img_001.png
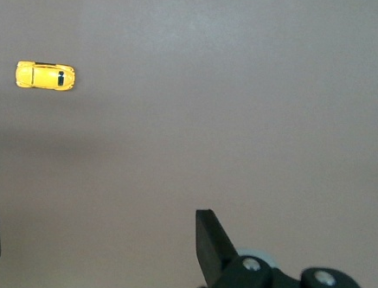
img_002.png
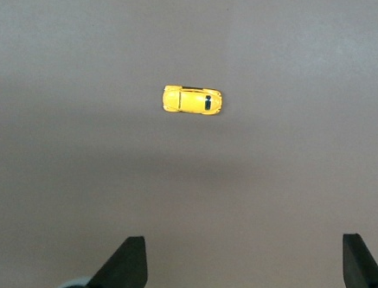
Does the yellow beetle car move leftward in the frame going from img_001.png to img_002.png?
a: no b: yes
a
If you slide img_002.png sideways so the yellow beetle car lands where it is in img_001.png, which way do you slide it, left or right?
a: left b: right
a
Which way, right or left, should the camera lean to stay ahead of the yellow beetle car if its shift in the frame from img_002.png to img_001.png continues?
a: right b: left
b
